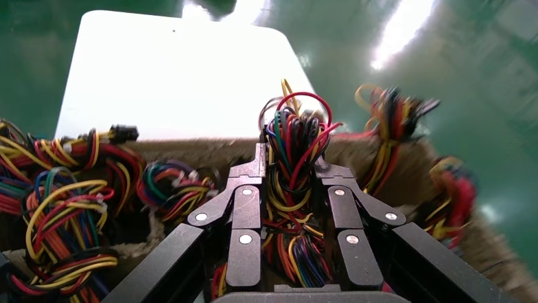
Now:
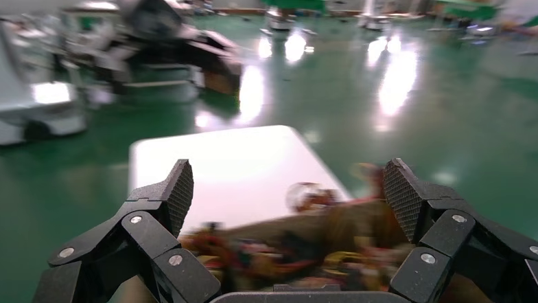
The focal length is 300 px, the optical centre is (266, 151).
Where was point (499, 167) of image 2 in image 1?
[481, 130]
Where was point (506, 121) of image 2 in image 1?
[504, 84]
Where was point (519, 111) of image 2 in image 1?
[519, 77]
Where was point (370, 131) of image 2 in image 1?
[368, 64]
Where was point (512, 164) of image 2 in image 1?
[494, 129]
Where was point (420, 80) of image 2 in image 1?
[433, 19]
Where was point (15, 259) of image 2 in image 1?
out of view
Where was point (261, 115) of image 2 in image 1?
[257, 20]
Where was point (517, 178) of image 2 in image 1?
[494, 143]
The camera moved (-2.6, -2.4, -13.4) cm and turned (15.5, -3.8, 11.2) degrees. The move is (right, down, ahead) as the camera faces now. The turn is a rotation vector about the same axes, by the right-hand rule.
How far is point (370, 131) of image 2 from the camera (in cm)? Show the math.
Same point in image 1: (368, 64)
Lens distortion: small
With the camera's turn undone = (368, 64) rotated by (-15.5, 3.8, -11.2) degrees = (374, 127)
Disparity in x = 374 - 370 = 4 px, too small to triangulate
Depth ≈ 253.9 cm
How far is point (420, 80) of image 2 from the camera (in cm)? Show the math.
Same point in image 1: (433, 19)
Lens distortion: small
With the camera's turn undone = (433, 19) rotated by (-15.5, 3.8, -11.2) degrees = (423, 75)
Disparity in y = 75 - 80 = -5 px, too small to triangulate
Depth ≈ 366.1 cm
